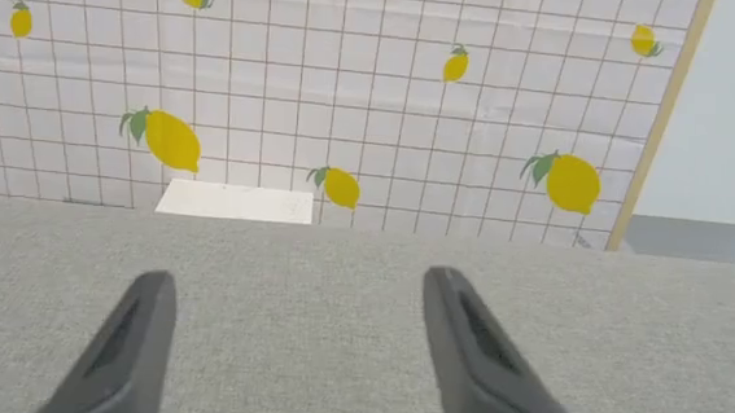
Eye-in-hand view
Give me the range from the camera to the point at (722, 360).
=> It's 354 mm away.
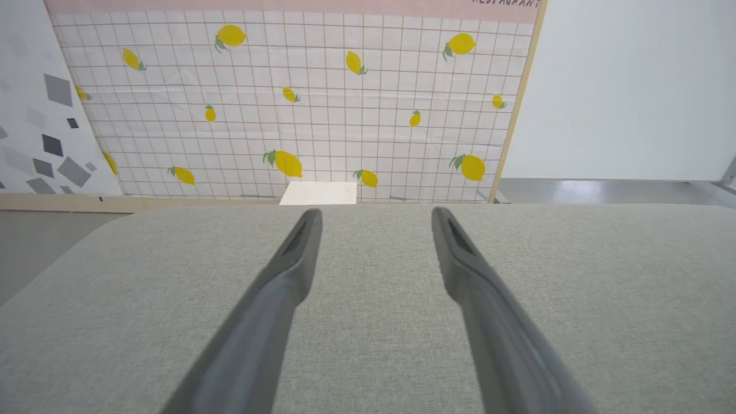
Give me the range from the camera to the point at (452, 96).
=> It's 784 mm away.
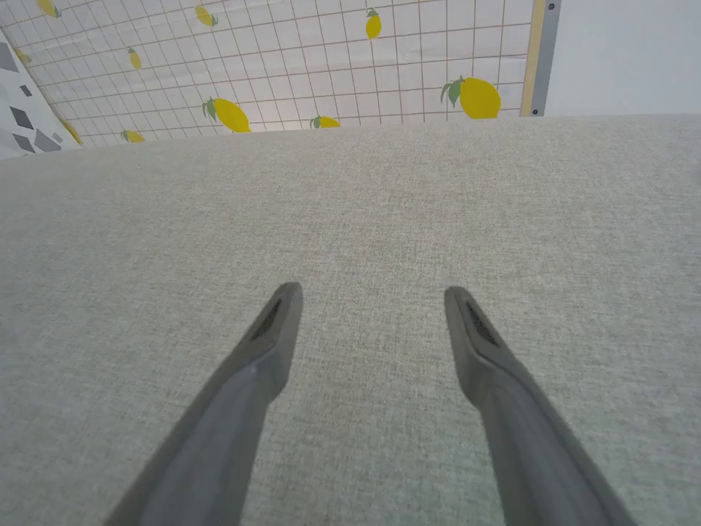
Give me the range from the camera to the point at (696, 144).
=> It's 209 mm away.
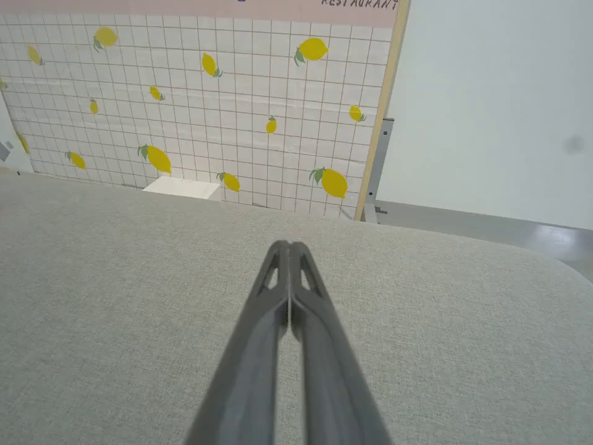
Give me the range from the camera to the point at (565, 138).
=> It's 933 mm away.
